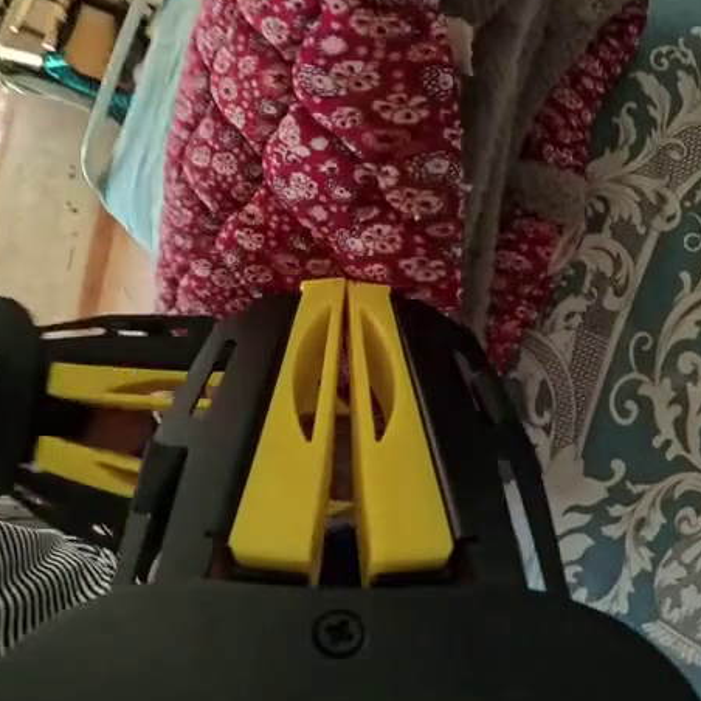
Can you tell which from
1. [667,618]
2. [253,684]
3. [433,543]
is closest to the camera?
[253,684]

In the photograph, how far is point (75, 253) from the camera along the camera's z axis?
10.774ft

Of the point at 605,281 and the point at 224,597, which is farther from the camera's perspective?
the point at 605,281

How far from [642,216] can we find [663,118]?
6.7 centimetres

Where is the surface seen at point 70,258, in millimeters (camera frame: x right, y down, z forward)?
(-2451, -748, 3266)

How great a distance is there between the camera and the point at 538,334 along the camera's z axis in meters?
0.27

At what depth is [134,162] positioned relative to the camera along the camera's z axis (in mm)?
1000

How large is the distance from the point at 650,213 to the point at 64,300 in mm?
4205

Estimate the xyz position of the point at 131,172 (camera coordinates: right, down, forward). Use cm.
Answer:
(-58.7, -45.9, 100.1)

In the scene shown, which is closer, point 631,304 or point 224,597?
point 224,597

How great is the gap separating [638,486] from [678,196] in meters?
0.17

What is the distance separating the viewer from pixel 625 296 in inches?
9.05

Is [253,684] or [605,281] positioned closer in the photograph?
[253,684]

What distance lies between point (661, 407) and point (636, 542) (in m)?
0.08

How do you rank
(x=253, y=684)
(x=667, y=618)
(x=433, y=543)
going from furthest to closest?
1. (x=667, y=618)
2. (x=433, y=543)
3. (x=253, y=684)

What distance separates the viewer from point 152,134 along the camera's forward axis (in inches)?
36.32

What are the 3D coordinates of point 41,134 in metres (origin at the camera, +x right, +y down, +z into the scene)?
(-2.488, -1.653, 2.649)

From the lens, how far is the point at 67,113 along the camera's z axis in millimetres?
2705

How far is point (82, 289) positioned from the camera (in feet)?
11.32

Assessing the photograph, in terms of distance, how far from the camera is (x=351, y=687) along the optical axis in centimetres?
4.4

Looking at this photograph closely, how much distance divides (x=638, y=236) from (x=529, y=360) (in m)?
0.10

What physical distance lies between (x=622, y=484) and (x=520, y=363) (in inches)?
4.02

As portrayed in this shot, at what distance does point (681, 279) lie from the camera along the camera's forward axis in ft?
0.67
